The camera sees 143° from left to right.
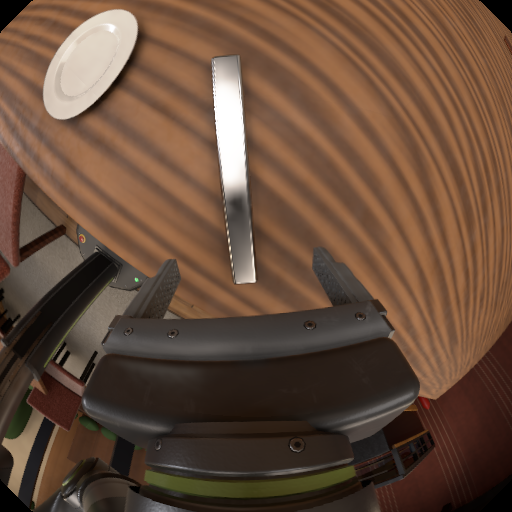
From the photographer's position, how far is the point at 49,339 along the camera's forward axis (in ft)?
1.205

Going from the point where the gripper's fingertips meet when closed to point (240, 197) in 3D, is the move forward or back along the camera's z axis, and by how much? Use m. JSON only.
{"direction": "forward", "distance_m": 0.094}

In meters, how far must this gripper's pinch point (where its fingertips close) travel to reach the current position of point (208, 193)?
0.152

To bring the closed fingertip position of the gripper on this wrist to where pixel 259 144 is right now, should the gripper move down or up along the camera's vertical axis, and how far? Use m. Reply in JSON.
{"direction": "up", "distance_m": 0.154}

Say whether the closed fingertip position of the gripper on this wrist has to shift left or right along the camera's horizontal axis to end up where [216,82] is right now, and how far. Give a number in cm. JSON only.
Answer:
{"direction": "left", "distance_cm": 4.0}

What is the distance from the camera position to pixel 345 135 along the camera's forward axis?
23.8 cm

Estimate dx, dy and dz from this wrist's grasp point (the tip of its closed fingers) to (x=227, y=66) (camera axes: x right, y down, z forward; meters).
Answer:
(-0.027, -0.245, 0.014)

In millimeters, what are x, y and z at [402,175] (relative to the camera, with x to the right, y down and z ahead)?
(245, -135, 263)

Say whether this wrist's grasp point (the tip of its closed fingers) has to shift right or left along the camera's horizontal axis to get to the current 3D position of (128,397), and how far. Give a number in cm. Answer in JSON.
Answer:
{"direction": "left", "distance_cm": 2.8}

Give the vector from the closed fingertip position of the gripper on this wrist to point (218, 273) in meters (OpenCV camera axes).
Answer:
(-0.052, 0.022, 0.162)

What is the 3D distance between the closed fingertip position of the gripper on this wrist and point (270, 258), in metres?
0.158

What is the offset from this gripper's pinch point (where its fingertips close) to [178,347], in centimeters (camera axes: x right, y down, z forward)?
(-1.8, 2.5, -10.1)

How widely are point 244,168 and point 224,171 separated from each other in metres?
0.026

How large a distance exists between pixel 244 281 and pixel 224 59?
0.322m

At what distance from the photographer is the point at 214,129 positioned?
0.759 feet

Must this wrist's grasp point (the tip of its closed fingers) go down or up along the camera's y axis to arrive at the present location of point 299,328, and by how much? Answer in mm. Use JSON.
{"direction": "down", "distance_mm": 19}

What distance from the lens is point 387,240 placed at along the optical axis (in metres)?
0.314

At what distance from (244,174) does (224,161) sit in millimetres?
31

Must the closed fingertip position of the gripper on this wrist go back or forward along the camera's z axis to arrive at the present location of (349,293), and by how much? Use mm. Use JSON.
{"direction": "back", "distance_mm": 61}

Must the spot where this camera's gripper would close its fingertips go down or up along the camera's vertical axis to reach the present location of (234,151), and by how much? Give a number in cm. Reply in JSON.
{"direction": "up", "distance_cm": 13.6}
